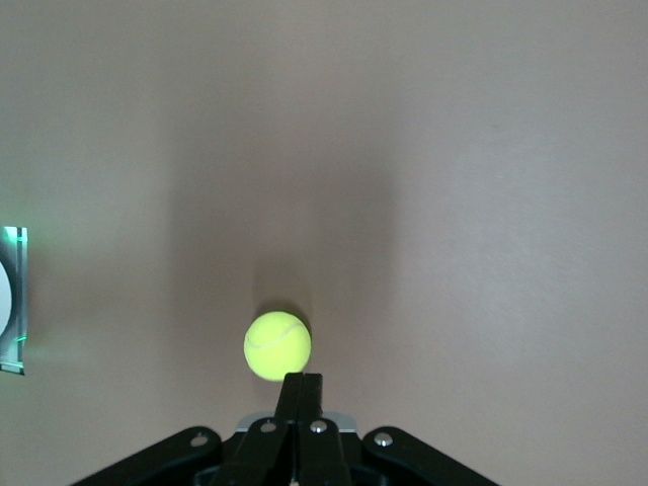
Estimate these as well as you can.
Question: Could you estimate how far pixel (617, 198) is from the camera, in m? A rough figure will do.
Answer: 0.31m

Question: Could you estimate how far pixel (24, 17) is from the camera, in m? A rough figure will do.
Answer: 0.42m

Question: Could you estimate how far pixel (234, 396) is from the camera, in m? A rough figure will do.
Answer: 0.41m

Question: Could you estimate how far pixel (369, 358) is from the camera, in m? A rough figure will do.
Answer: 0.37m

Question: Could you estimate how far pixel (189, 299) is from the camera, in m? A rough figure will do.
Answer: 0.41m

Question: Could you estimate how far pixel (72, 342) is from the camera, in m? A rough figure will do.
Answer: 0.45m

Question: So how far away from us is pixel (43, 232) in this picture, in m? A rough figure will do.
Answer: 0.44m

